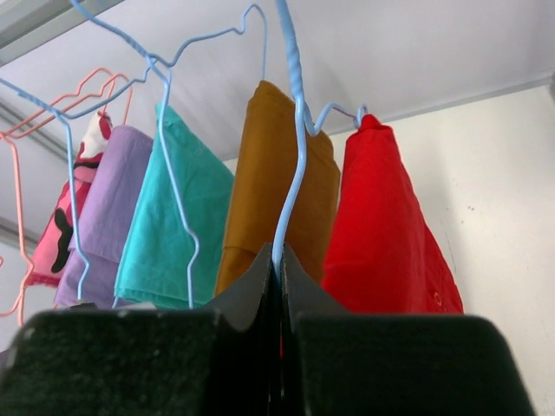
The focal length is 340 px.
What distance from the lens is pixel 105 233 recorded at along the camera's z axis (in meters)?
0.46

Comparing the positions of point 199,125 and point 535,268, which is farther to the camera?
point 199,125

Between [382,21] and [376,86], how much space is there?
0.13 metres

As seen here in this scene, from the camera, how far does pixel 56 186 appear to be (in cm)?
89.4

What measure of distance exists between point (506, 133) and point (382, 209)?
1.497ft

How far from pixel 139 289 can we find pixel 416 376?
0.39 metres

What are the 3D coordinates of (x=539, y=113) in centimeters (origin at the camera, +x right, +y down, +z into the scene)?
(43.3, -16.3, 56.2)

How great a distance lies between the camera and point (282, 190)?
1.269ft

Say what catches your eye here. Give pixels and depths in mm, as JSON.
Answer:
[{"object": "red trousers", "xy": [387, 217], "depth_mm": 252}]

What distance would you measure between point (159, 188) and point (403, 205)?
29.7cm

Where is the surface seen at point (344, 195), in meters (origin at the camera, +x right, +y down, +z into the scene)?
(0.051, -0.012, 0.274)

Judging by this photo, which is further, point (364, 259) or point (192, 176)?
point (192, 176)

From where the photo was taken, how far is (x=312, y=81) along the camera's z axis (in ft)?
2.17

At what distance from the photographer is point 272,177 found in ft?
1.24

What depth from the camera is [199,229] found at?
470 mm

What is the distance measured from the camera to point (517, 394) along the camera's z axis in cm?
3.0

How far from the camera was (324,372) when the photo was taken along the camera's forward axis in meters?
0.03

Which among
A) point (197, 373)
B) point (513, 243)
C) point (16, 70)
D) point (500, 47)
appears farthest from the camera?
point (16, 70)
